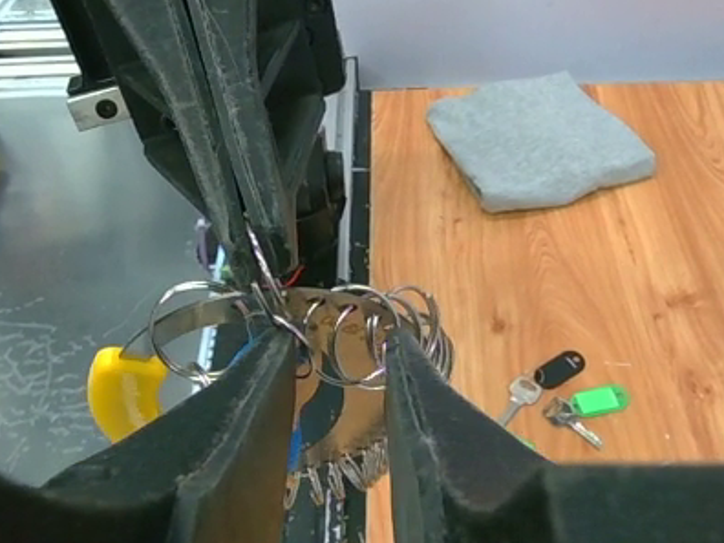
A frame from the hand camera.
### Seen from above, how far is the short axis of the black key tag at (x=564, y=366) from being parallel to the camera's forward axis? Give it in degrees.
Approx. 32°.

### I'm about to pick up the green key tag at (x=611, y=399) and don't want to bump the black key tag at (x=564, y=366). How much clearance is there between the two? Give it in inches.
Approx. 0.6 inches.

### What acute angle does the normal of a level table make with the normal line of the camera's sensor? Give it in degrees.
Approx. 39°.

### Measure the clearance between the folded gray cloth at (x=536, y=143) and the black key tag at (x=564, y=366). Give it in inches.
Approx. 6.4 inches.

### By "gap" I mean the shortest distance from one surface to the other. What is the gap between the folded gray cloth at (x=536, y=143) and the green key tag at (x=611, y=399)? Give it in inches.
Approx. 7.9 inches.

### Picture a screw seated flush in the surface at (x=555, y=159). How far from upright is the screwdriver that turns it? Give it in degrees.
Approx. 5°.

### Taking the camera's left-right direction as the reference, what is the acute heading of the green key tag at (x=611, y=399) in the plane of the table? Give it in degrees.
Approx. 10°.

